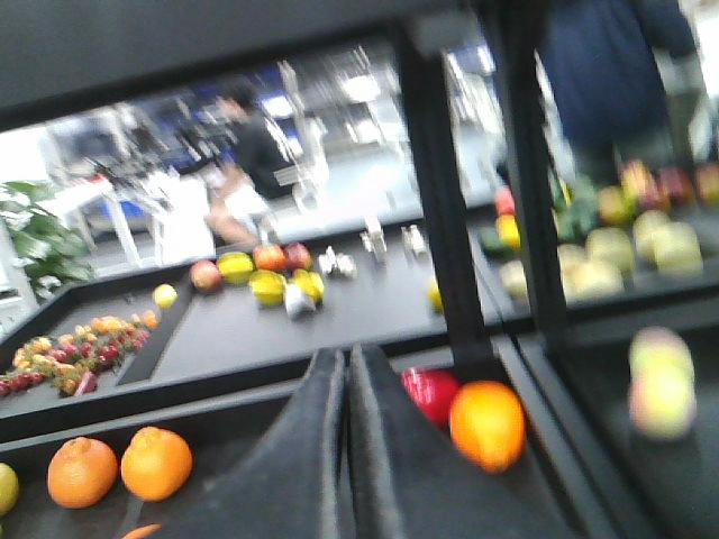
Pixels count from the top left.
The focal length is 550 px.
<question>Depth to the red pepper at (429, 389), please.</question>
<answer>793mm</answer>
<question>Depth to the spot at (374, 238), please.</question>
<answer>1489mm</answer>
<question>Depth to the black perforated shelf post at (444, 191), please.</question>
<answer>786mm</answer>
